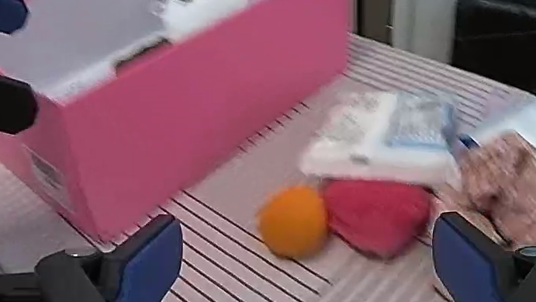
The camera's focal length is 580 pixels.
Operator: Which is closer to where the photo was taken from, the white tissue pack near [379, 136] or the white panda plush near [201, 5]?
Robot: The white tissue pack is closest.
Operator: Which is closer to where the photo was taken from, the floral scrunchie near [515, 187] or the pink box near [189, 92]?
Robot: The floral scrunchie is closest.
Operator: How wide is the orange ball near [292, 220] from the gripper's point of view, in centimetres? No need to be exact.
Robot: I'd estimate 4 cm.
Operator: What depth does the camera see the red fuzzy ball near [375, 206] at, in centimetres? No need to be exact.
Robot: Maybe 33 cm.
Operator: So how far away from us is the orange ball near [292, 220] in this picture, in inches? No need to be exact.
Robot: 13 in from the camera.
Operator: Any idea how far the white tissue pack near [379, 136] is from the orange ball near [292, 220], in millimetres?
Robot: The distance is about 84 mm.
